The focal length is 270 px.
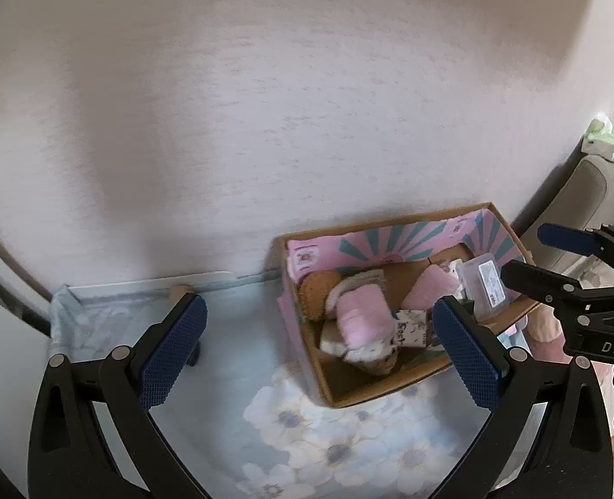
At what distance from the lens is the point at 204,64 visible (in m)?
0.138

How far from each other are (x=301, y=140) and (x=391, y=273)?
8.77 inches

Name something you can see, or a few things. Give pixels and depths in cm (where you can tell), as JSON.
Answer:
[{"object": "beige chair", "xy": [583, 197]}, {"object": "clear plastic case", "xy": [485, 278]}, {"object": "rolled pink fluffy cloth", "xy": [362, 320], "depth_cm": 27.7}, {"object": "cardboard box", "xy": [402, 381]}, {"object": "pale blue floral cloth", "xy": [320, 438], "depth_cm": 23.2}]

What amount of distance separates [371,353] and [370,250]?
0.123 m

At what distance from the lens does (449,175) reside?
26.2cm

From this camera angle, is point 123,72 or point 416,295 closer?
point 123,72

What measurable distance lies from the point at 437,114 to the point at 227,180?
197mm

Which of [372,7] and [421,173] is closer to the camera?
[372,7]

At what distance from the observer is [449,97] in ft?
0.603

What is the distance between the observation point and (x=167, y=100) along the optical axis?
0.151 meters

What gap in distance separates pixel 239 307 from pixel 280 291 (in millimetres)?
55

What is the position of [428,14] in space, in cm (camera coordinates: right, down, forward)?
(8.6, -16.8, 12.2)

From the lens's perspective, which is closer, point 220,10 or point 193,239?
point 220,10

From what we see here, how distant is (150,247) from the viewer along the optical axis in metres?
0.272

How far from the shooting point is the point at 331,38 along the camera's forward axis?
0.455 feet

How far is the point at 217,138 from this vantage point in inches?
7.42

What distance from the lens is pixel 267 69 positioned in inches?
5.97

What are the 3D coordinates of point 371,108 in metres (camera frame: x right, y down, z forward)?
(0.051, -0.112, 0.189)
